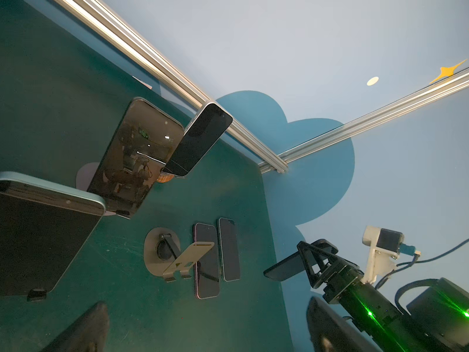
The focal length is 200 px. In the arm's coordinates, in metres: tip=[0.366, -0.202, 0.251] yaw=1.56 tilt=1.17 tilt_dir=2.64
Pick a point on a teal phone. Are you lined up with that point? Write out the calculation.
Teal phone: pixel (20, 240)
Going straight down, the gripper lands at: (56, 308)
Error right in the image: about -0.062 m
Error up in the image: about 0.043 m
Image right, in the arm's axes = (cos(yaw), sin(yaw)) = (cos(1.56), sin(1.56)) = (0.011, 1.000)
Image up, in the arm's axes = (-sin(yaw), cos(yaw)) = (-1.000, 0.011)
Move = error right * image right + error up * image up = -0.062 * (0.011, 1.000) + 0.043 * (-1.000, 0.011) = (-0.044, -0.062) m
Target = tip + move = (0.366, -0.202) + (-0.044, -0.062) = (0.322, -0.264) m
Length of the move = sqrt((-0.044)^2 + (-0.062)^2) = 0.076 m
Lined up (within 0.02 m)? 0.076 >= 0.02, so no
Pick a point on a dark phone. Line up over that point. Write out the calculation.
Dark phone: pixel (136, 158)
Going straight down, the gripper lands at: (56, 308)
Error right in the image: about 0.006 m
Error up in the image: about 0.143 m
Image right, in the arm's axes = (cos(yaw), sin(yaw)) = (cos(1.56), sin(1.56)) = (0.011, 1.000)
Image up, in the arm's axes = (-sin(yaw), cos(yaw)) = (-1.000, 0.011)
Move = error right * image right + error up * image up = 0.006 * (0.011, 1.000) + 0.143 * (-1.000, 0.011) = (-0.143, 0.008) m
Target = tip + move = (0.366, -0.202) + (-0.143, 0.008) = (0.223, -0.194) m
Length of the move = sqrt((-0.143)^2 + 0.008^2) = 0.143 m
Lined up to begin with (within 0.02 m)? 0.143 >= 0.02, so no
